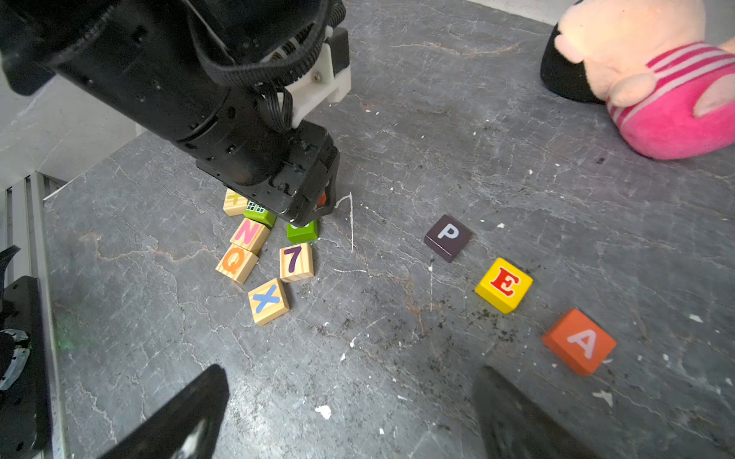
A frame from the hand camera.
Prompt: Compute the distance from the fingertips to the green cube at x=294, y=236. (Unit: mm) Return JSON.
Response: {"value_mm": 183}

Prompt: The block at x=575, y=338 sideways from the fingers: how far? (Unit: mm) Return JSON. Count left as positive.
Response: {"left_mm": -156}

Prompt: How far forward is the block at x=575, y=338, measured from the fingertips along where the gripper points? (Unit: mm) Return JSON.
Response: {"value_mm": 69}

